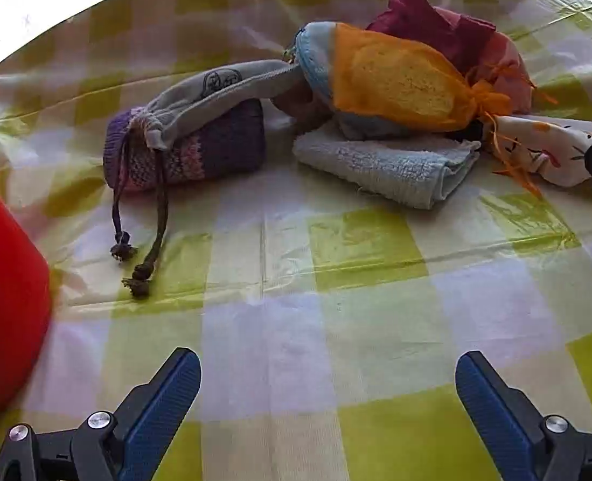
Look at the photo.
pixel (440, 245) depth (mm) = 168
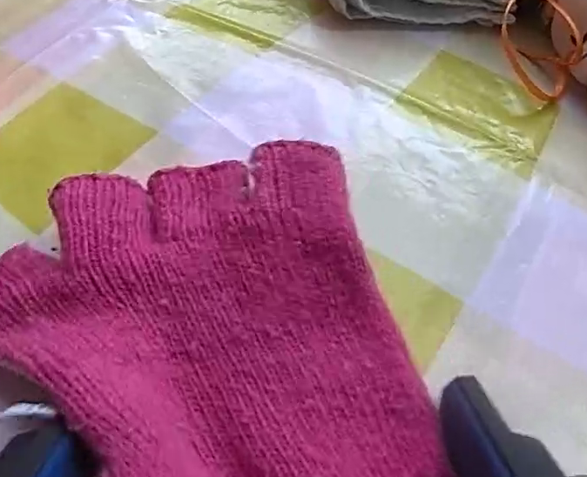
pixel (124, 111) depth (mm) = 189
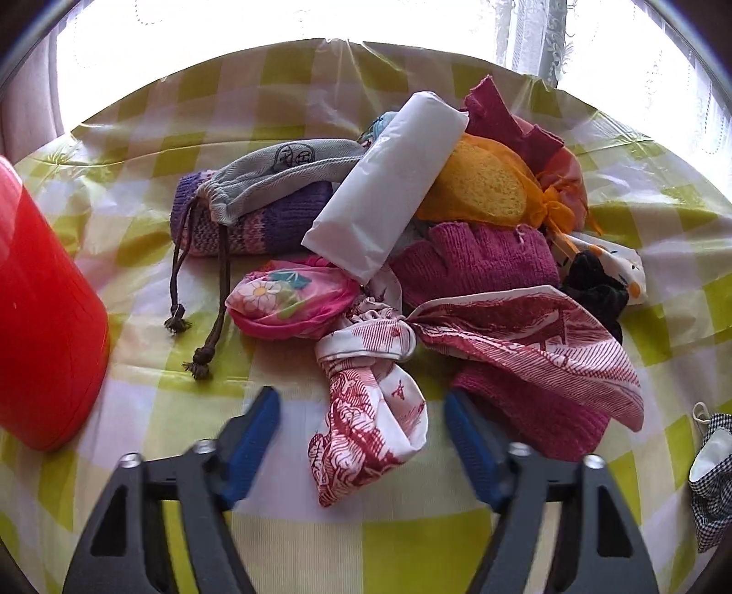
pixel (564, 322) depth (mm) = 99
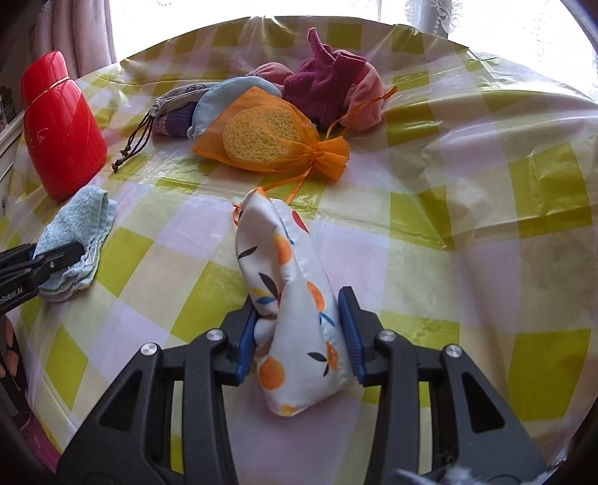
pixel (277, 53) depth (mm) = 308
